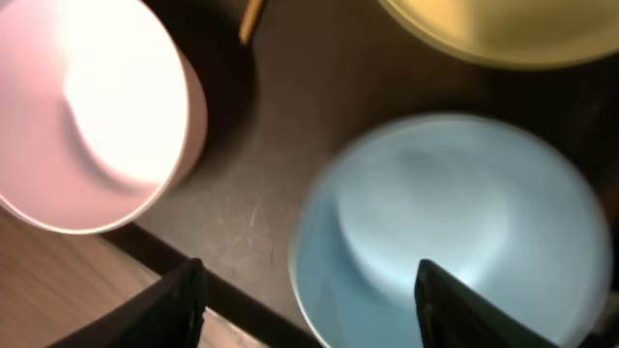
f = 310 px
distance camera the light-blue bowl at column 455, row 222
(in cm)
Around 15.2 cm.
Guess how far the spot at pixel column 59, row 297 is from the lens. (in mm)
Estimated at 211 mm.
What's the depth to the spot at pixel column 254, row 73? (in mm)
Roughly 183 mm.
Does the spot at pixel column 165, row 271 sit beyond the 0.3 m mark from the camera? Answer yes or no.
no
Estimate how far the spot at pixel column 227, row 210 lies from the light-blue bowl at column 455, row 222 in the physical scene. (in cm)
Roughly 12.6 cm.
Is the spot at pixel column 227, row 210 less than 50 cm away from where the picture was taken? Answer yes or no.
yes
